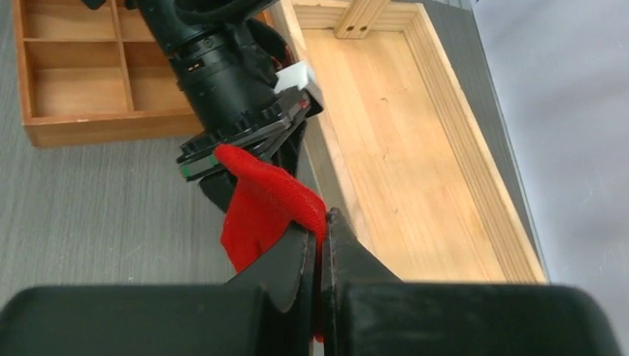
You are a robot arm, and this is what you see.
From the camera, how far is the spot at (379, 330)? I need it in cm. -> 3.4 cm
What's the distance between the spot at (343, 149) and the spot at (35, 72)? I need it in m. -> 0.338 m
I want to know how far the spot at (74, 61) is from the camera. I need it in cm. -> 43.3 cm
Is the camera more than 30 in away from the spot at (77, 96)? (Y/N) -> N
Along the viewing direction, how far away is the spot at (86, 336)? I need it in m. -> 0.033 m
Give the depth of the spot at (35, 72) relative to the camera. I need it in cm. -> 41.7 cm
